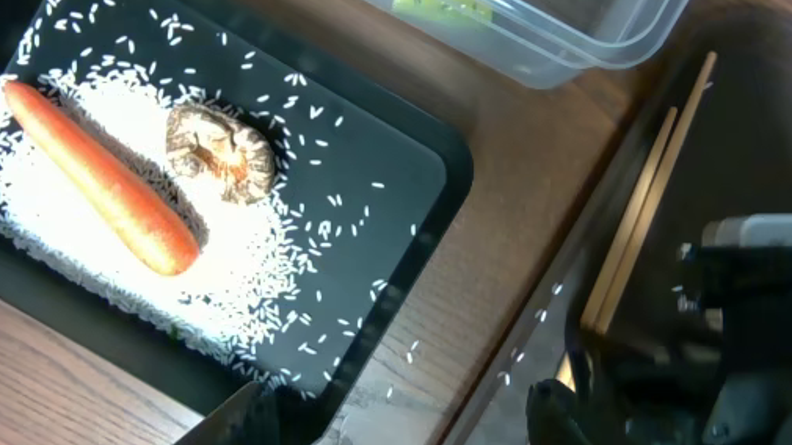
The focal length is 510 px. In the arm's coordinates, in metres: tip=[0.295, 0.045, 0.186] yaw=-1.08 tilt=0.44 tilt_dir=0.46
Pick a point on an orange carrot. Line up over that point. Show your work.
Orange carrot: pixel (151, 227)
Spot straight below the gripper: (396, 281)
Error right in the picture ≈ -0.127 m
Error up in the picture ≈ 0.030 m
Picture right, in the arm's axes = (cos(yaw), sin(yaw)) = (cos(-1.08), sin(-1.08)) = (0.471, -0.882)
Picture up, in the arm's axes = (-sin(yaw), cos(yaw)) = (0.882, 0.471)
Move = error right × picture right + error up × picture up = -0.127 × (0.471, -0.882) + 0.030 × (0.882, 0.471) = (-0.033, 0.126) m
Goal = tip + move = (0.295, 0.045) + (-0.033, 0.126) = (0.262, 0.171) m
Length of the move = √((-0.033)² + 0.126²) = 0.130 m
Lined up before moving (within 0.02 m)? 0.130 ≥ 0.02, so no
